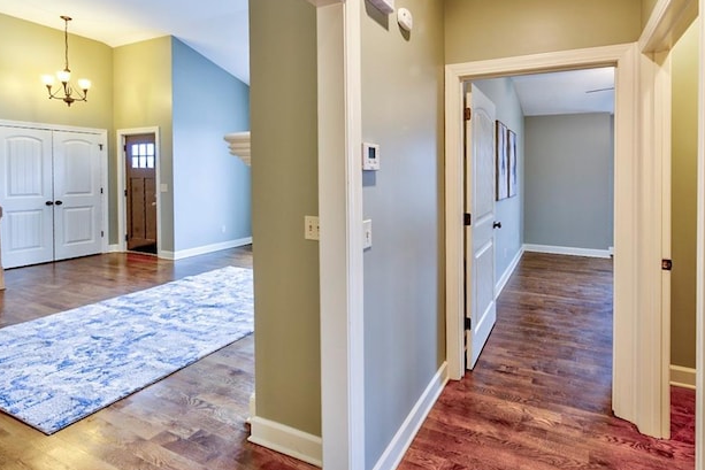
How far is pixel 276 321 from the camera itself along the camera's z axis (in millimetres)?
2051

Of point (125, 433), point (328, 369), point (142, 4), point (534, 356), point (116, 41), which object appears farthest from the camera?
point (116, 41)

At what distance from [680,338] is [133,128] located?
7.82 m

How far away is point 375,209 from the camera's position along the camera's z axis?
1.79 meters

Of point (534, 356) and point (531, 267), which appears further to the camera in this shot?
point (531, 267)

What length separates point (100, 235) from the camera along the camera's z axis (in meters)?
7.55

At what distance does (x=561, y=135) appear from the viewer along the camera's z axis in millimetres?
7662

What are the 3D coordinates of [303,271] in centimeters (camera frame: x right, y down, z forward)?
(-22, 16, 194)

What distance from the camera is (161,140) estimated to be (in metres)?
7.10

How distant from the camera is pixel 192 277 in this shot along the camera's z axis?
582cm

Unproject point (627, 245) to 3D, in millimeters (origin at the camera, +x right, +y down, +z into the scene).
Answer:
(1438, 54, 2258)

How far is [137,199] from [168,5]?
335 centimetres

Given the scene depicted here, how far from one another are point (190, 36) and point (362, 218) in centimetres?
652

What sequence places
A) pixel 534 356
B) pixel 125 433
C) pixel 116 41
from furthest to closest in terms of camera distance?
pixel 116 41 > pixel 534 356 > pixel 125 433

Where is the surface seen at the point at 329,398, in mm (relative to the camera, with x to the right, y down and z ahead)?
(-87, 617, 1634)

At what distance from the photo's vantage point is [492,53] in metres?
2.56

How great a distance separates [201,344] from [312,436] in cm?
175

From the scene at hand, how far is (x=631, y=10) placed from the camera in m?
2.21

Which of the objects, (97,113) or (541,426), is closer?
(541,426)

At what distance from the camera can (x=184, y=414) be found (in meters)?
2.43

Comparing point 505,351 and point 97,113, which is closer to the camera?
point 505,351

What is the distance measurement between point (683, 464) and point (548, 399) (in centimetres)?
71

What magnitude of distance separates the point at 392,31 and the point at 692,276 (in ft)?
7.80
